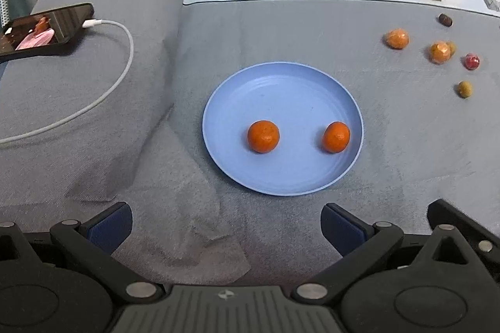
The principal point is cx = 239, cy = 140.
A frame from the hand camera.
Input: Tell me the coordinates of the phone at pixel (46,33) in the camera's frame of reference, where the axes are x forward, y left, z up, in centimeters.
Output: [26.9, 20.8, 11.5]
